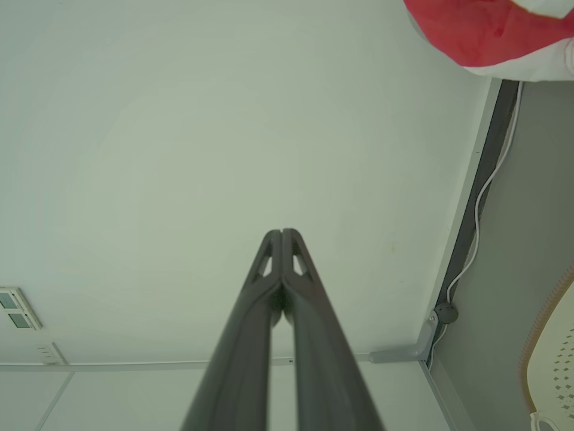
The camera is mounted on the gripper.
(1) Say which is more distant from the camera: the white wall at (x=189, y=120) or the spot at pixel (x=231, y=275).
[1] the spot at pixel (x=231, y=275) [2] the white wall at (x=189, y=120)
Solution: 1
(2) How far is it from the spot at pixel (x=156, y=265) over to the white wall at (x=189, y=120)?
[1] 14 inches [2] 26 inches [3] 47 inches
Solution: 1
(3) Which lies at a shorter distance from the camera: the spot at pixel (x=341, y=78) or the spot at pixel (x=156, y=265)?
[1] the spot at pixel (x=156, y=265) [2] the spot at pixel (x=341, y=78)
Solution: 2
